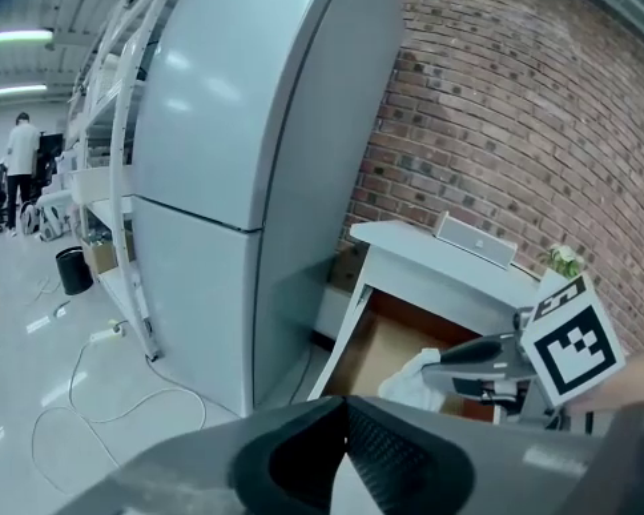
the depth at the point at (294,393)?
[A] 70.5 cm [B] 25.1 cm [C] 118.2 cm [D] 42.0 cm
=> [A] 70.5 cm
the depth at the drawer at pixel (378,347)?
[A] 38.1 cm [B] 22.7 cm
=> [A] 38.1 cm
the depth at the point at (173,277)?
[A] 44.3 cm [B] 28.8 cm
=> [A] 44.3 cm
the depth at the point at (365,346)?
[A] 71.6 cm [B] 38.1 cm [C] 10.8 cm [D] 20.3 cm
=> [B] 38.1 cm
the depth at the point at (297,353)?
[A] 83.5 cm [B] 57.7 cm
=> [A] 83.5 cm
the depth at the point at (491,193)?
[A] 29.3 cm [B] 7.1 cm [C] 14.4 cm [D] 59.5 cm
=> [D] 59.5 cm
